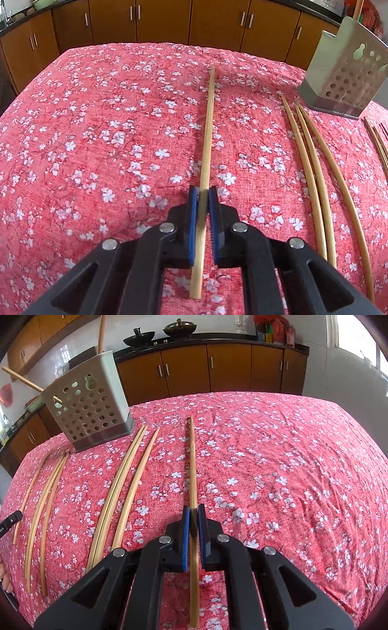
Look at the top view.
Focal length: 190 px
The camera is separated from the tablecloth at [82, 147] by 147 mm.
Between pixel [138, 7] and the long bamboo chopstick at [207, 138], the one that comes first in depth is the long bamboo chopstick at [207, 138].
The perforated grey utensil holder at [349, 78] sits 162 mm from the camera.
From the viewpoint of this photo, pixel [86, 215] is 113 mm away.
Straight-line distance, the long bamboo chopstick at [207, 138] to the tablecloth at [82, 147]: 115 mm.
